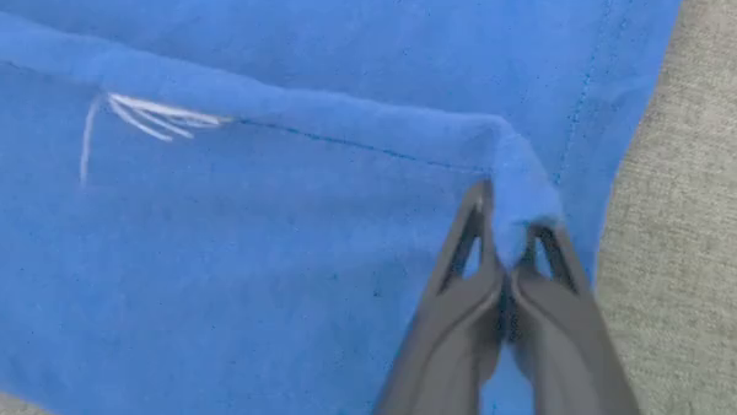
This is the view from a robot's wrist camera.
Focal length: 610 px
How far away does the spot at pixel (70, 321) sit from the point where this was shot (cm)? Approximately 18.3cm.
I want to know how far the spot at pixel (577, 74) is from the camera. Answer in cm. The camera is 15.6cm from the spot at pixel (577, 74).
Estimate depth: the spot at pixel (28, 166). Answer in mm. The spot at pixel (28, 166) sits about 194mm away.
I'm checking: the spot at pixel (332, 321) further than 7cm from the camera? yes
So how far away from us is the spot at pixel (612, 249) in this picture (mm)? The depth is 146mm.
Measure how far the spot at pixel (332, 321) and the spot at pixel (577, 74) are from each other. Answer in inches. roughly 3.6in
